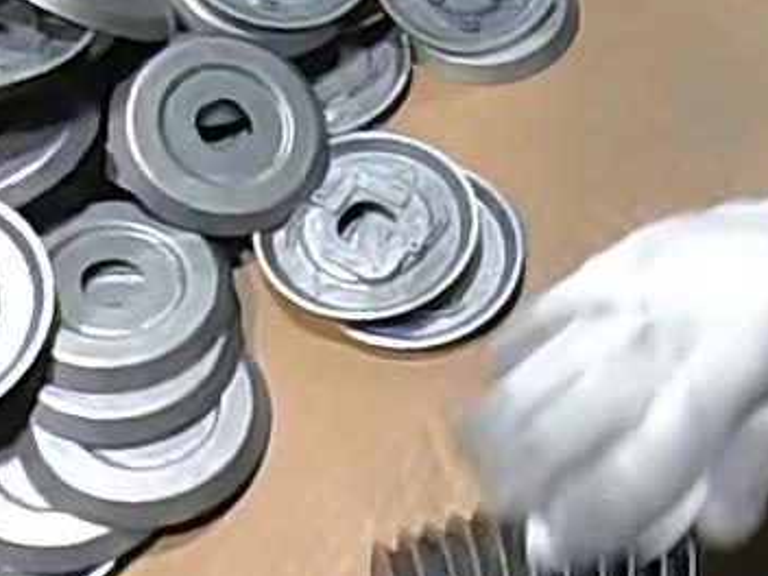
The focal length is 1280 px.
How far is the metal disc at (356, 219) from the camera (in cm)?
49.9
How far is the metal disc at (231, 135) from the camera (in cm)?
49.8
